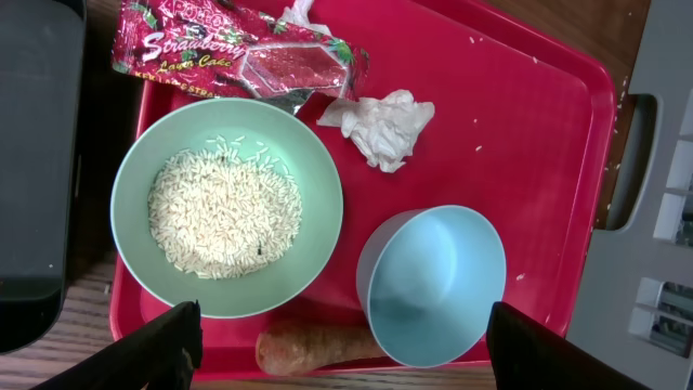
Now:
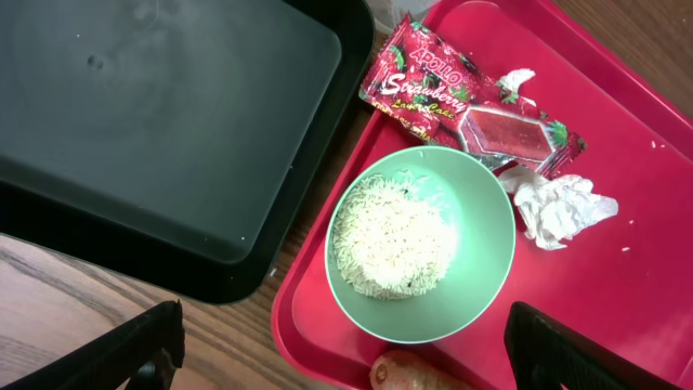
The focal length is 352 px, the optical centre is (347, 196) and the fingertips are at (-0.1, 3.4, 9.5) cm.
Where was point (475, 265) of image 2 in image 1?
[318, 212]
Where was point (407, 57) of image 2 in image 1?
[157, 12]
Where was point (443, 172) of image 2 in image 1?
[252, 126]
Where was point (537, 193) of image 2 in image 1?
[364, 119]
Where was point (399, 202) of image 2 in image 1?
[217, 171]
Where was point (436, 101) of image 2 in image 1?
[208, 52]
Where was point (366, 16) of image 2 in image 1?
out of view
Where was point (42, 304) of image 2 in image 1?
out of view
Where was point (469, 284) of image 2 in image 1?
[317, 233]
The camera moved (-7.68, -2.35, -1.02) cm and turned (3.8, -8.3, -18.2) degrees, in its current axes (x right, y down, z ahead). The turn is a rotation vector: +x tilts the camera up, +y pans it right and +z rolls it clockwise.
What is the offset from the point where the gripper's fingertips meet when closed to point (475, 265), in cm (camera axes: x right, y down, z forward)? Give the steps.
In image 1: (318, 212)
Lens distortion: small
Corrected for the turn = (318, 212) rotated by (-3.8, 8.3, 18.2) degrees = (361, 233)
Disparity in x = 361 - 475 = -114 px
Pixels from centre = 361 - 347 = 14 px
Depth = (focal length · move right - pixels from centre · move ahead) / disparity = (352 · (-7.68) - 14 · (-1.02)) / (-114) = (-2703.36 - (-14.28)) / (-114) = -2689.08 / (-114) = 23.6 cm
Right of the camera = (x - centre x) · depth / focal length = (475 - 347) · 23.6 / 352 = 8.6 cm
Down from the camera = (y - centre y) · depth / focal length = (265 - 196) · 23.6 / 352 = 4.6 cm
Offset = (right, down, depth) - fingertips = (8.6, 4.6, 23.6) - (-0.1, 3.4, 9.5) = (8.7, 1.2, 14.1) cm
Would the fingertips close on that exact spot? no
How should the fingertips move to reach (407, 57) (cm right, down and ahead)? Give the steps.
In image 1: (157, 12)
Lens distortion: small
Corrected for the turn = (157, 12) rotated by (-3.8, 8.3, 18.2) degrees = (279, 11)
Disparity in x = 279 - 407 = -128 px
Pixels from centre = 279 - 347 = -68 px
Depth = (focal length · move right - pixels from centre · move ahead) / disparity = (352 · (-7.68) - (-68) · (-1.02)) / (-128) = (-2703.36 - 69.36) / (-128) = -2772.72 / (-128) = 21.7 cm
Right of the camera = (x - centre x) · depth / focal length = (407 - 347) · 21.7 / 352 = 3.7 cm
Down from the camera = (y - centre y) · depth / focal length = (57 - 196) · 21.7 / 352 = -8.6 cm
Offset = (right, down, depth) - fingertips = (3.7, -8.6, 21.7) - (-0.1, 3.4, 9.5) = (3.8, -12.0, 12.2) cm
Would the fingertips close on that exact spot? no
